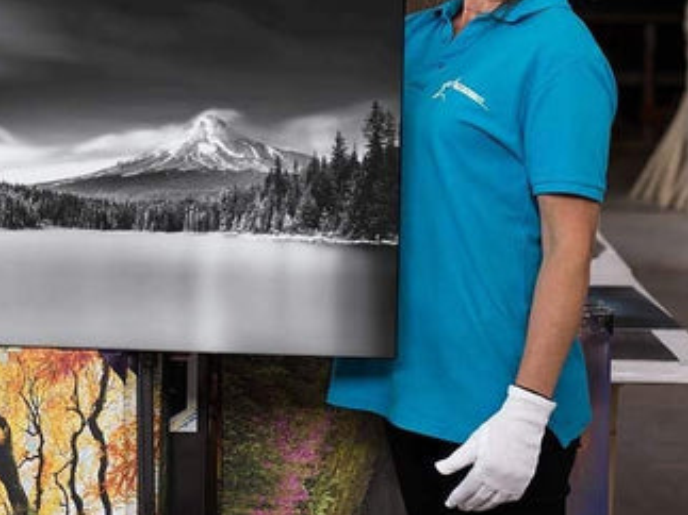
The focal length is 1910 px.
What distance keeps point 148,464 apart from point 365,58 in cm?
69

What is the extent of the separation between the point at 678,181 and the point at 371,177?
11111 mm

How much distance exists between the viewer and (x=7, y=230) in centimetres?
277

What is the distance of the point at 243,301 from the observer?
108 inches

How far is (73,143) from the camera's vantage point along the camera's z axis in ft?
9.06

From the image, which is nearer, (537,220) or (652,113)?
(537,220)

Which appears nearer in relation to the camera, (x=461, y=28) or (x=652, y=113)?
(x=461, y=28)

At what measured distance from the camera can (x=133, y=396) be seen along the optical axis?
2848mm

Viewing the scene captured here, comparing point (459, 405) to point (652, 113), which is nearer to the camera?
point (459, 405)

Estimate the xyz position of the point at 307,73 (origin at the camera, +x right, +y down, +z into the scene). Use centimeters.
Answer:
(-5, -26, 273)

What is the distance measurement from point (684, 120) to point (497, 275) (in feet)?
36.1

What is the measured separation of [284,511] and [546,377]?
78cm

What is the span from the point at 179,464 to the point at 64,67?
3.80 ft

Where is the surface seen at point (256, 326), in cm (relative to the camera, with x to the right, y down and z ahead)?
(-13, 10, 276)

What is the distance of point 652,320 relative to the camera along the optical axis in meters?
3.75

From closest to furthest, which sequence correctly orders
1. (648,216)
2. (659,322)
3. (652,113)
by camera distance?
(659,322) < (648,216) < (652,113)

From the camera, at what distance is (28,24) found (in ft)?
9.01

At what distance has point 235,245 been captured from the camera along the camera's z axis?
2.75 meters

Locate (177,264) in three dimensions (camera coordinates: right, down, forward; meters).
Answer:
(-0.24, 0.01, 2.76)

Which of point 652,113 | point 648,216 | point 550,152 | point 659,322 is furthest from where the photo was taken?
point 652,113

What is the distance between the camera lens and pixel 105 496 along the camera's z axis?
2.86 metres

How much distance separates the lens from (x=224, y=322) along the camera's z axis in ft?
9.07

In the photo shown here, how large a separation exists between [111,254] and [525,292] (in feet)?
1.95
